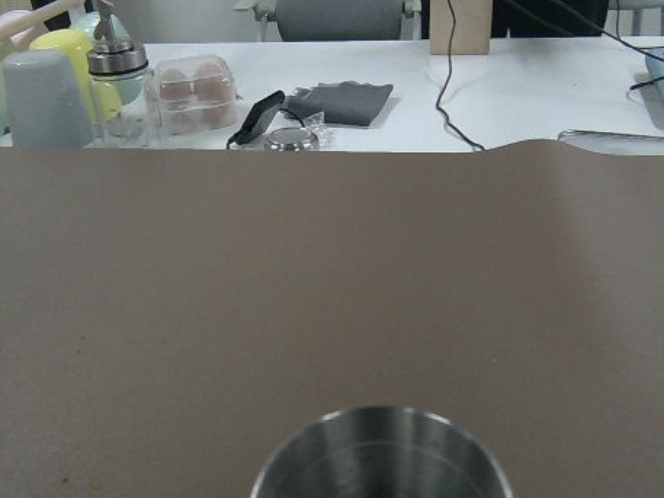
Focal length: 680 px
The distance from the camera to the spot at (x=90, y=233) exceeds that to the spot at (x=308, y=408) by 14 centimetres.
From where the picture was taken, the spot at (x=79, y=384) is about 32 centimetres away.
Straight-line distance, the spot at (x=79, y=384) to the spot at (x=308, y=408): 11 centimetres.
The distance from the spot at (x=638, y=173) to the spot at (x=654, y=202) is 4 centimetres.
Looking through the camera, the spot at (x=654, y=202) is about 43 centimetres away.
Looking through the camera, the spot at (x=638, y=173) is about 46 centimetres away.
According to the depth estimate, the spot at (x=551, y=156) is 49 centimetres from the camera.
